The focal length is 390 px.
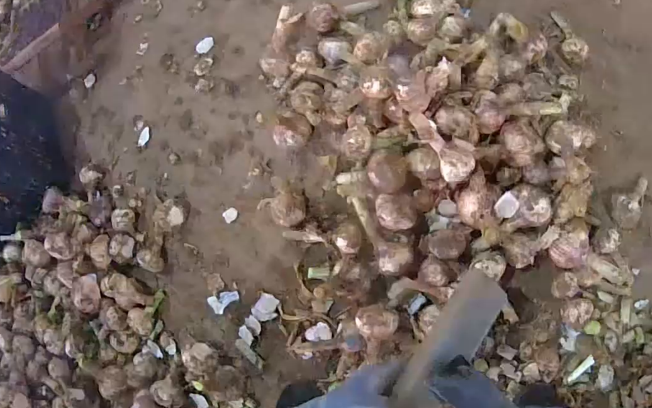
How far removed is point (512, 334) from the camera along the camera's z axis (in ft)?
1.654

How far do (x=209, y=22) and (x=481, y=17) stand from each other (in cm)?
53.4

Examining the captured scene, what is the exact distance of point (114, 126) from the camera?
74.6cm

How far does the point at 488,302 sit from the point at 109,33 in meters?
1.015

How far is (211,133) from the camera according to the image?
657 mm

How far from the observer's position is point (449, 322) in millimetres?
365

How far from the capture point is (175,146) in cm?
68.6

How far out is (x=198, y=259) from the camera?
634 mm

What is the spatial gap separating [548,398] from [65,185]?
1025mm

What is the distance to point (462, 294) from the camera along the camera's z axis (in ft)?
1.245

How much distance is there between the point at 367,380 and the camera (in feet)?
1.153

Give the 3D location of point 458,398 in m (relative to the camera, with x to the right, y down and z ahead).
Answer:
(0.128, 0.199, 0.348)

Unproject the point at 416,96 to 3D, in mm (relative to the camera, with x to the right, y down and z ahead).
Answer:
(108, -134, 463)

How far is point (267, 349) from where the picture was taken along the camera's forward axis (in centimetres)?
58.5

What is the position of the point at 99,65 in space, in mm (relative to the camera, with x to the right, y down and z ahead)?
(-567, -333, 799)
